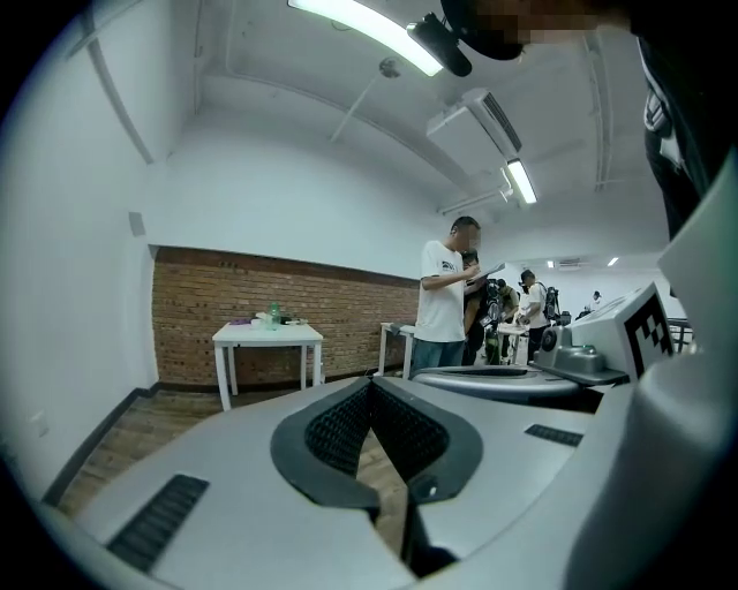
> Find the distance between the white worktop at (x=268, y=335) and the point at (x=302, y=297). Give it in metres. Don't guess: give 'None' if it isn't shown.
about 0.7 metres
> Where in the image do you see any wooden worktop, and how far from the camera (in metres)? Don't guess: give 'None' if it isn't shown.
None
